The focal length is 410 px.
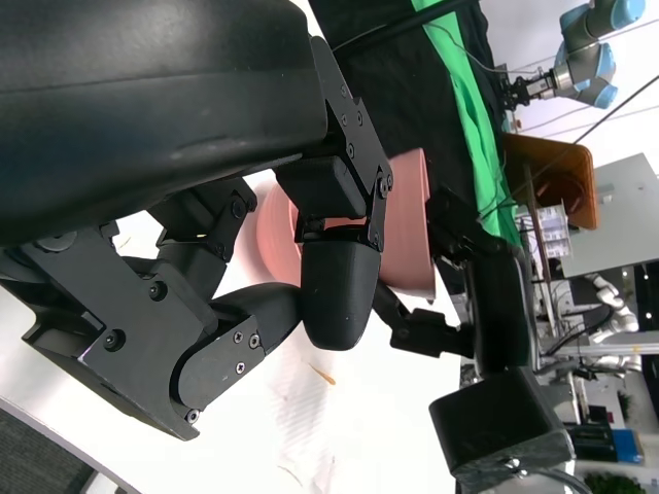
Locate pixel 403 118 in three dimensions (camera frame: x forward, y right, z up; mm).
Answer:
(879, 146, 276)

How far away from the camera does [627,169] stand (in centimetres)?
153.5

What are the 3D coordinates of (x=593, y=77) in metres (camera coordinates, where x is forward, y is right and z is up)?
(1.411, 0.903, 0.592)

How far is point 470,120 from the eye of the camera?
87.2 cm

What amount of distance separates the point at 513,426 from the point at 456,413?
21 millimetres

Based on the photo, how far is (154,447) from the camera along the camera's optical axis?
0.226m

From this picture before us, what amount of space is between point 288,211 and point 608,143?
1.928 meters

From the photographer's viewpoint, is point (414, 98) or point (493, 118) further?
point (493, 118)

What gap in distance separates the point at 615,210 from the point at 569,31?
2.147 feet

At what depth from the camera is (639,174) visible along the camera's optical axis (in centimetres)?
149.8

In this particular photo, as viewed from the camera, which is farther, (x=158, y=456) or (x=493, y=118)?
(x=493, y=118)

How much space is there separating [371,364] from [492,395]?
0.319 metres

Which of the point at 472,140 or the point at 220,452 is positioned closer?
the point at 220,452

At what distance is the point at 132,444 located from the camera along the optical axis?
21.5 cm

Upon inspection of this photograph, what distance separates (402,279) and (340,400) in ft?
0.598

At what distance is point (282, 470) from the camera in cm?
30.8

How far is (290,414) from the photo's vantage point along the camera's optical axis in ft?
1.081

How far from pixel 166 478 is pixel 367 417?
0.828 feet

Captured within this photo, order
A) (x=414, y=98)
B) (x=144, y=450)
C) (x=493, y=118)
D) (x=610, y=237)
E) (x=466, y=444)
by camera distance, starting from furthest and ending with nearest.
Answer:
(x=610, y=237) > (x=493, y=118) > (x=414, y=98) > (x=144, y=450) > (x=466, y=444)

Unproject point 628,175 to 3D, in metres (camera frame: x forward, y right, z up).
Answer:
(1.522, 1.105, 0.270)

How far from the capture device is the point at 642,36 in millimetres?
1512

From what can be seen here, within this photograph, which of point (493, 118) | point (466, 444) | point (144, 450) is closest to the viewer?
point (466, 444)

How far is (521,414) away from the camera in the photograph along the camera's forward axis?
155mm
